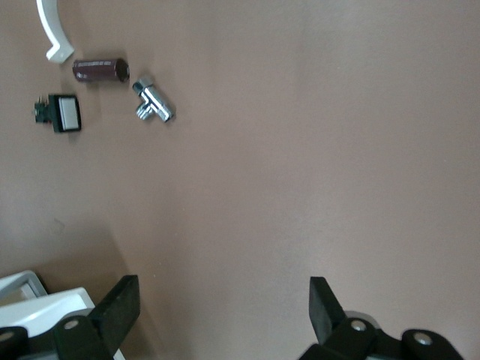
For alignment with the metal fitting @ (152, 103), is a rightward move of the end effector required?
Nope.

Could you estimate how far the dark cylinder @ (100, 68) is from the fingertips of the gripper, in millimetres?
320 mm in a straight line.

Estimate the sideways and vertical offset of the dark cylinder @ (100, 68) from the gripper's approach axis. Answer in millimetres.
It's 163 mm left and 185 mm up in the gripper's frame.

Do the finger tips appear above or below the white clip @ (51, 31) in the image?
The finger tips appear below the white clip @ (51, 31) in the image.

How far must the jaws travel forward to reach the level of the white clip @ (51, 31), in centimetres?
Roughly 21.1 cm ahead of the tips.

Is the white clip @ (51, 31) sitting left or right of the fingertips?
Pretty sure it's left.

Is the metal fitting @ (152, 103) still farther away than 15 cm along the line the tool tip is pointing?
Yep.

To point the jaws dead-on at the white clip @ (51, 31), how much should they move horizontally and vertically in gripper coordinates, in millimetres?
The alignment correction needed for the white clip @ (51, 31) in the gripper frame is 225 mm left and 232 mm up.

